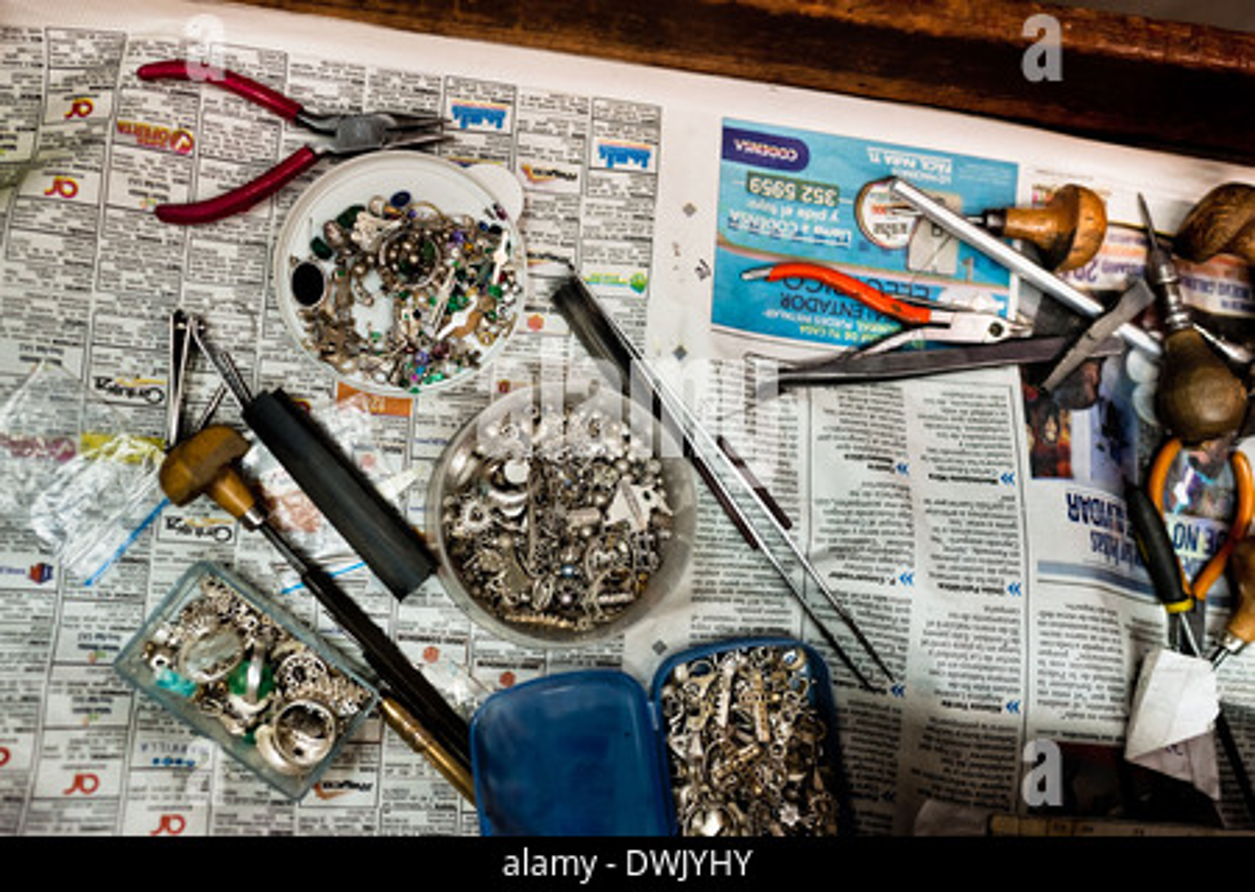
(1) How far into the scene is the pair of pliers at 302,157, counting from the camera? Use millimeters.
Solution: 498 mm.
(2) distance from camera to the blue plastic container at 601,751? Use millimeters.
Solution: 489 mm.
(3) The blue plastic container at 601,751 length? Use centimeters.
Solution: 15.0 cm.
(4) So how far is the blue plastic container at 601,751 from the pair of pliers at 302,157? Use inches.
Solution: 10.9 in.
